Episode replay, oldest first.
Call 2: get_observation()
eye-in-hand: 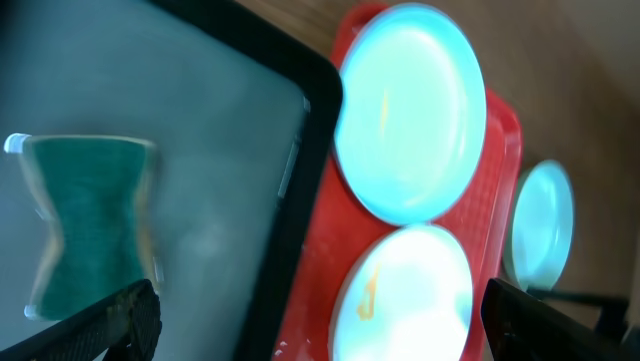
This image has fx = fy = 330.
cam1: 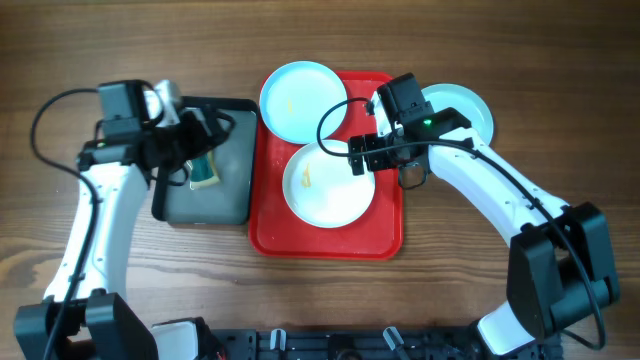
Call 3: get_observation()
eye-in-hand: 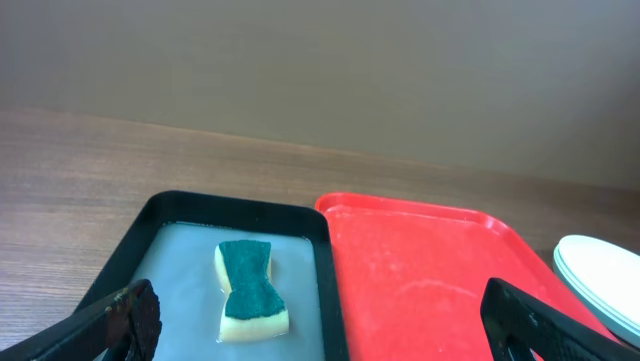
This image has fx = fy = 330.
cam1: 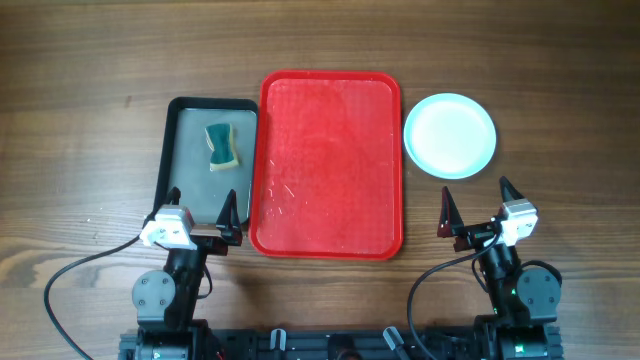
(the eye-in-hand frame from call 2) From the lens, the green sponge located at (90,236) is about 7.0 inches away.
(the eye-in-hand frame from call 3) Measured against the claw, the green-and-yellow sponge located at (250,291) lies left.
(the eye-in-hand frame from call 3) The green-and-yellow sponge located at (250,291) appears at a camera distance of 10.4 inches.
